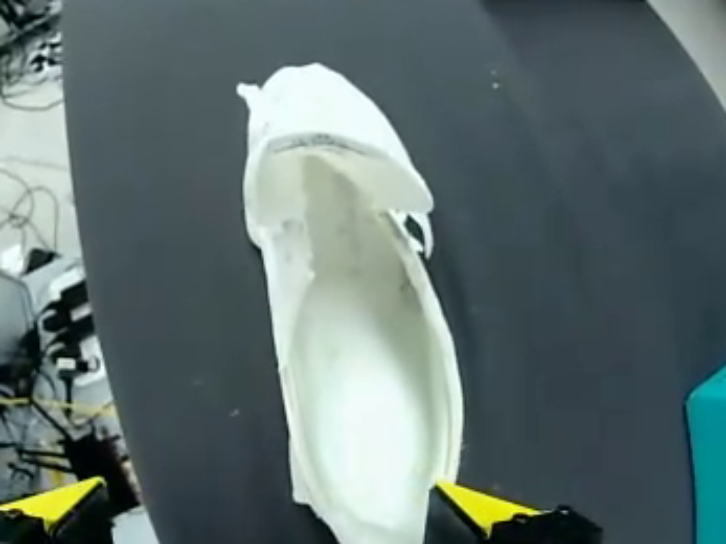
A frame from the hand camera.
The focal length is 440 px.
**Distance of the point at (513,218) from the lens in centimeters? Answer in a sentence.**
Its depth is about 30.8 cm.

**So how much further back is the point at (147,3) than the point at (55,505), then in centimeters? Tell me briefly.**
28.5 cm.

**Please report the distance between the lens and the point at (172,266). Report lengths in centimeters. Answer in a sentence.**
Its depth is about 28.0 cm.

**am i right that the point at (227,423) is further from camera than the point at (584,536)
Write 1 for yes and 0 for no.**
1

